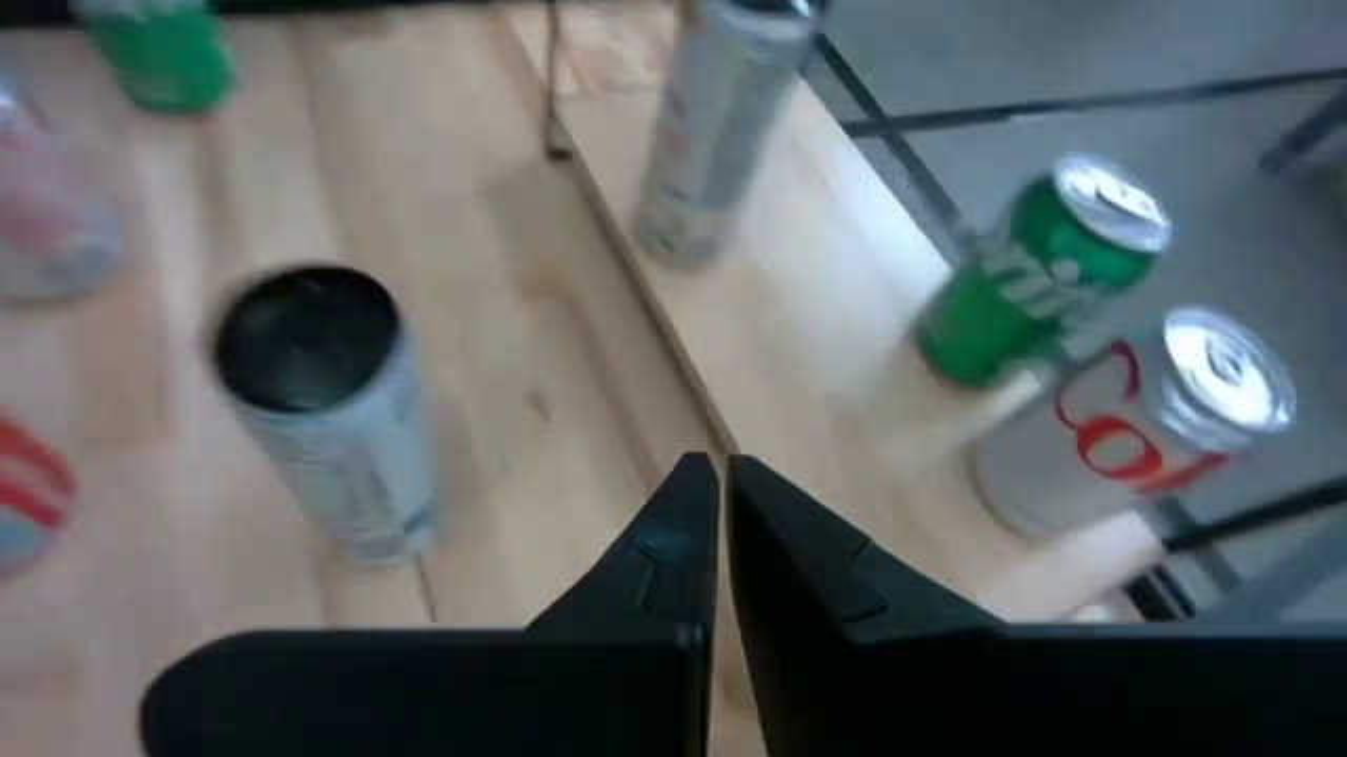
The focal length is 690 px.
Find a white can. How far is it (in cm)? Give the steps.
Location: (1181, 396)
Endpoints: (1090, 359), (1168, 492)
Apparent span = √((1168 - 1090)² + (492 - 359)²) = 154 px
Real span ≈ 6.2 cm
Depth = focal length · real span / apparent span = 690 · 6.2 / 154 = 27.8 cm
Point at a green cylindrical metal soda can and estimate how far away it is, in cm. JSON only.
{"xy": [156, 34], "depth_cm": 38.5}
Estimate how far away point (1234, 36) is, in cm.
269.0
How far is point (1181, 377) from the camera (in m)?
0.258
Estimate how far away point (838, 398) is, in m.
0.366
